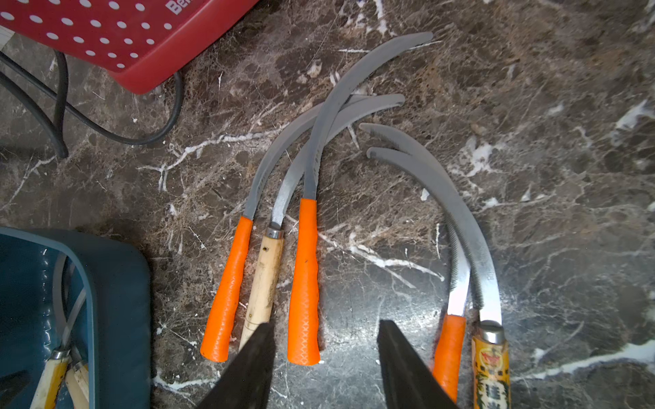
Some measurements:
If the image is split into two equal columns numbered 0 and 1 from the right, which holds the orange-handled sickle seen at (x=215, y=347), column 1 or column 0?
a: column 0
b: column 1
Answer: b
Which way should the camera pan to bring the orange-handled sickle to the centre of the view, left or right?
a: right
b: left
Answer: b
